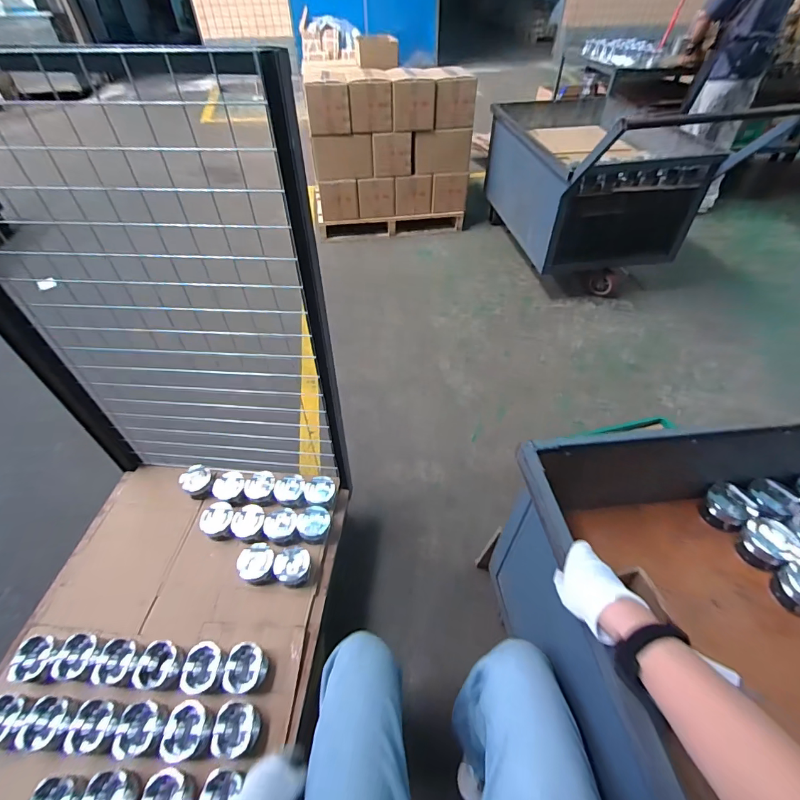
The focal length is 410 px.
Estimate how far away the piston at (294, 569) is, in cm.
100.5
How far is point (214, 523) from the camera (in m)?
1.06
